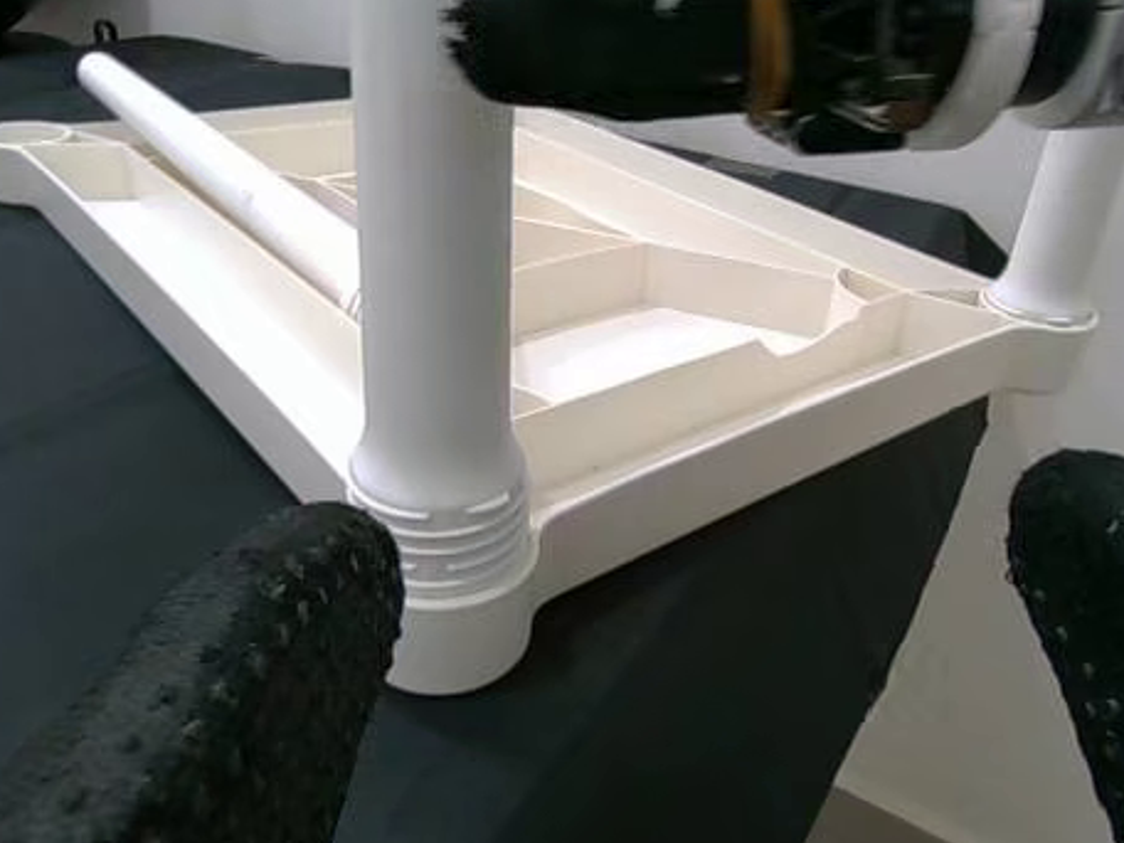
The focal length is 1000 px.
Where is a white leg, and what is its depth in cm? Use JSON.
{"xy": [439, 464], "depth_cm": 24.4}
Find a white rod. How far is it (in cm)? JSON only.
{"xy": [181, 131], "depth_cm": 52.8}
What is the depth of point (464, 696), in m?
0.275
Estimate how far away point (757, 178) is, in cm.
73.9
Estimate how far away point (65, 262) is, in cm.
49.0
